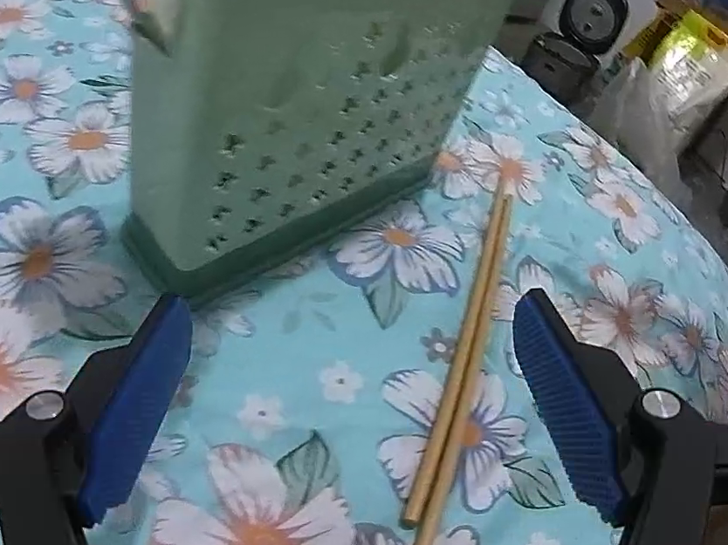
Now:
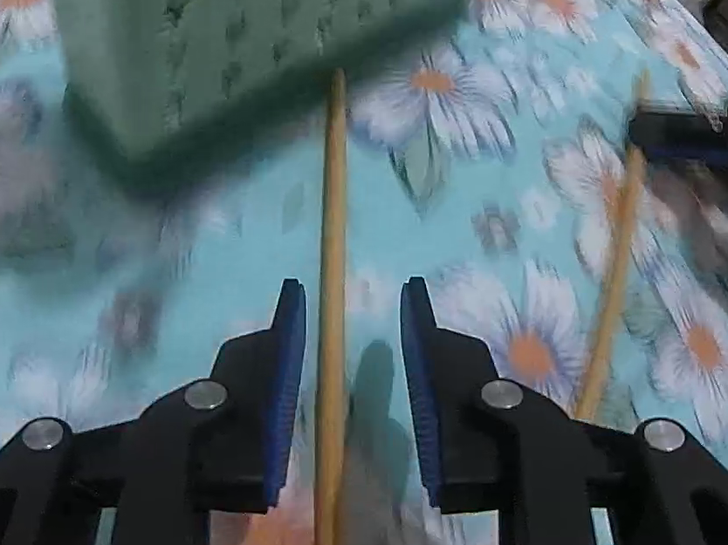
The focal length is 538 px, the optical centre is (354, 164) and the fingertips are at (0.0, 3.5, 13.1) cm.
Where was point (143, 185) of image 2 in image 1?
[184, 294]
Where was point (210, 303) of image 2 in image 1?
[231, 382]
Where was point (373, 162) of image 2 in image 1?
[350, 292]
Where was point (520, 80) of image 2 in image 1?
[469, 236]
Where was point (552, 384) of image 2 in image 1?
[478, 452]
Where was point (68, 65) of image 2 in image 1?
[132, 205]
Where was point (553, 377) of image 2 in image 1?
[479, 447]
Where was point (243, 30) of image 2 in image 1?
[262, 196]
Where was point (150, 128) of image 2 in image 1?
[196, 258]
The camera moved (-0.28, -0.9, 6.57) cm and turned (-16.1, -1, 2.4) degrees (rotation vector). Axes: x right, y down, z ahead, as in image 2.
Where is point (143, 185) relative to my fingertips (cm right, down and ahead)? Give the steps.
In image 1: (184, 294)
Lens distortion: small
With the camera's turn undone = (184, 294) rotated by (16.1, 1, -2.4) degrees = (201, 147)
Shift in x = 201 - 143 = 58 px
Pixels from centre = 201 - 354 = -153 px
Depth = (focal length * move right - pixels from centre * move ahead) / shift = (538 * (-0.28) - (-153) * 6.57) / 58 = (-150.64 - (-1005.21)) / 58 = 854.57 / 58 = 14.7 cm
Right of the camera ~ -6.1 cm
Down from the camera ~ 0.6 cm
Offset = (right, down, depth) - fingertips = (-6.1, 0.6, 14.7) - (0.0, 3.5, 13.1) = (-6.1, -2.9, 1.6) cm
Between the fingers? no
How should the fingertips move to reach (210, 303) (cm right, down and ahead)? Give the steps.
In image 1: (231, 382)
Lens distortion: too large to triangulate
Estimated depth ~ 13.6 cm
Right of the camera ~ -3.8 cm
Down from the camera ~ 3.7 cm
Offset = (right, down, depth) - fingertips = (-3.8, 3.7, 13.6) - (0.0, 3.5, 13.1) = (-3.8, 0.2, 0.5) cm
Between the fingers? maybe
